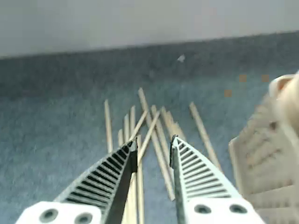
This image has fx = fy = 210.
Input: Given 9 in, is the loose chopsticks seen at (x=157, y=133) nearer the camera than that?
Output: no
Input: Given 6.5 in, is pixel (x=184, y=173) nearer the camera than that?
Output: yes
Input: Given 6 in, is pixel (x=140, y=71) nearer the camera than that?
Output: no
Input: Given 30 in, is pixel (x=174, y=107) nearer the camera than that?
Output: yes
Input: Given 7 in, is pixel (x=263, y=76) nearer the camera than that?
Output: no
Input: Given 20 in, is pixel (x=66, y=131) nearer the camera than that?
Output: yes
